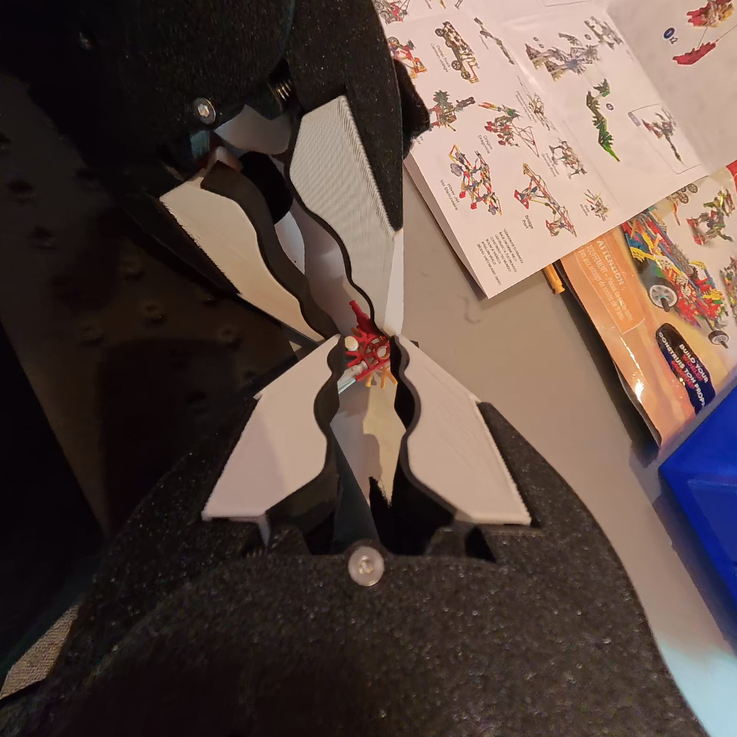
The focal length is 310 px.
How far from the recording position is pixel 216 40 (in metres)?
0.072

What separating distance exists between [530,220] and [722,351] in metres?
0.200

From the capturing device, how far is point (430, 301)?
198mm

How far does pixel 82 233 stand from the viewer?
0.131 metres

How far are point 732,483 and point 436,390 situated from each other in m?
0.214

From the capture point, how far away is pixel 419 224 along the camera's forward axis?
203 mm

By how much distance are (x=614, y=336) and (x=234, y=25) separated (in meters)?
0.254

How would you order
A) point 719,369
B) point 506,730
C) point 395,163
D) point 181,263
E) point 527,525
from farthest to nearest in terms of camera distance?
point 719,369 → point 181,263 → point 395,163 → point 527,525 → point 506,730

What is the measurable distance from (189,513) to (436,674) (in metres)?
0.052

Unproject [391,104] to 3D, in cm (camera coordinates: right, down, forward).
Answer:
(0.6, -7.0, 8.3)

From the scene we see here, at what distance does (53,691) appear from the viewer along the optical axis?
4.1cm

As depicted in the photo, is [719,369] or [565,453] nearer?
[565,453]

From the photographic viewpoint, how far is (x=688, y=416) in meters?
0.222

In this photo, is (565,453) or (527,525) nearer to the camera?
(527,525)

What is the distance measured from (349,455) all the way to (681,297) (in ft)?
0.990

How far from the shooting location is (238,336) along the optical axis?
14.4 centimetres

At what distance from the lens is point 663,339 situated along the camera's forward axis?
9.23 inches

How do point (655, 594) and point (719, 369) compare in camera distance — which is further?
point (719, 369)

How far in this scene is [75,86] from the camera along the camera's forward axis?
7.9 centimetres

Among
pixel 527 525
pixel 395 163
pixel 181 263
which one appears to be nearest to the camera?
pixel 527 525

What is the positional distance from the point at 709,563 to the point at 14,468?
0.434 metres

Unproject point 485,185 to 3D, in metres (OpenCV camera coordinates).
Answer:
(0.078, -0.123, 0.207)

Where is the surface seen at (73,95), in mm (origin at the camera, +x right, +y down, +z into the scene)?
(-77, -71, 80)
